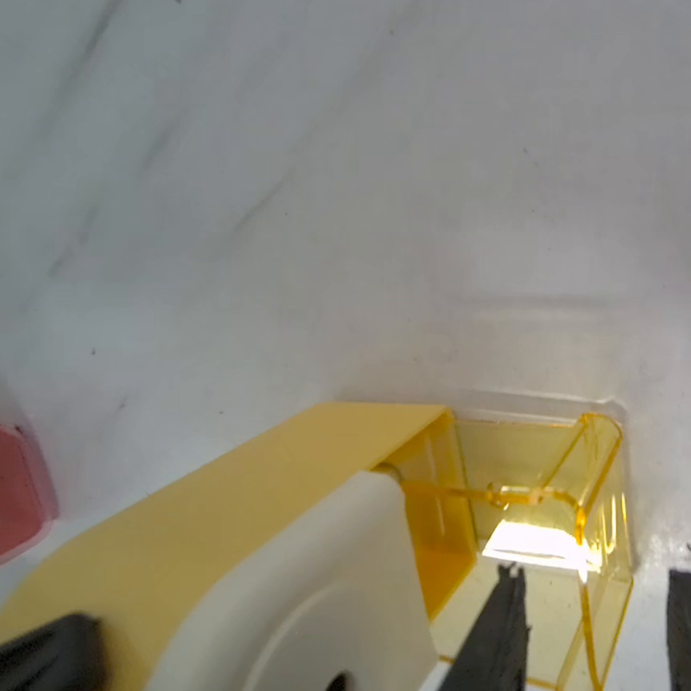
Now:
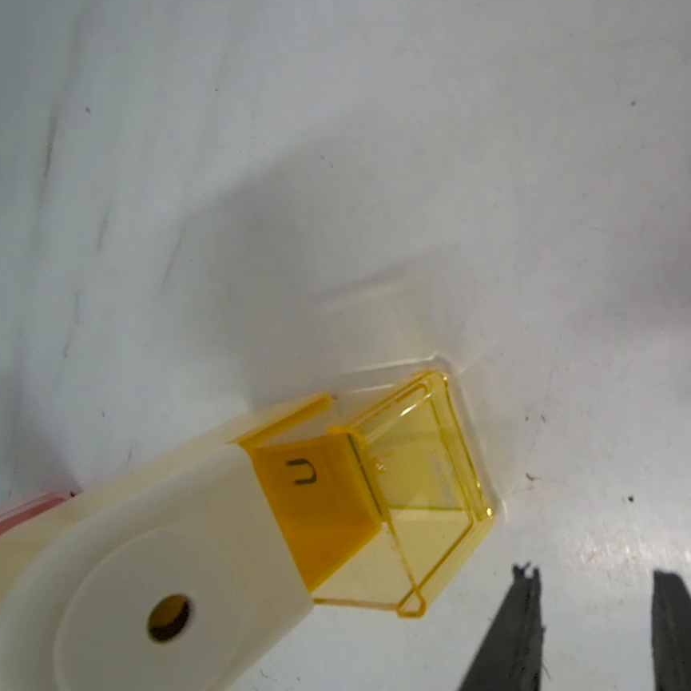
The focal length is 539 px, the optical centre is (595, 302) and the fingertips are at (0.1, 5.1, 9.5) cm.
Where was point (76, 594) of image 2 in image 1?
[249, 680]
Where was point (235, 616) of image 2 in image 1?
out of view
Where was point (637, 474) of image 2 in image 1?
out of view
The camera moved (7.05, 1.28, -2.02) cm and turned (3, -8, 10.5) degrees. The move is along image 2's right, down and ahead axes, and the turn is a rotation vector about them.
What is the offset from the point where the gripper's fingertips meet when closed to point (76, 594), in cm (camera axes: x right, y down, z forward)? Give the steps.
In image 1: (249, 680)
Lens distortion: small
Without the rotation = (249, 680) rotated by (-3, 8, -10.5) degrees = (408, 745)
Shift in x = 408 − 76 = 332 px
Pixels from centre = 408 − 595 = -187 px
Depth = (focal length × move right − pixels from centre × move ahead) ÷ shift = (539 × 7.05 − (-187) × (-2.02)) ÷ 332 = (3799.95 − 377.74) ÷ 332 = 3422.21 ÷ 332 = 10.3 cm
Right of the camera ≈ -10.0 cm
Down from the camera ≈ 5.2 cm
Offset = (right, down, depth) − fingertips = (-10.0, 5.2, 10.3) − (0.1, 5.1, 9.5) = (-10.1, 0.1, 0.8) cm
Between the fingers? no
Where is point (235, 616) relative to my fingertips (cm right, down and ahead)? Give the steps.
In image 1: out of view, so can't triangulate
Depth by eye ≈ 12.5 cm
Right of the camera ≈ -8.4 cm
Down from the camera ≈ 6.8 cm
Offset = (right, down, depth) − fingertips = (-8.4, 6.8, 12.5) − (0.1, 5.1, 9.5) = (-8.5, 1.7, 3.0) cm
Between the fingers? no
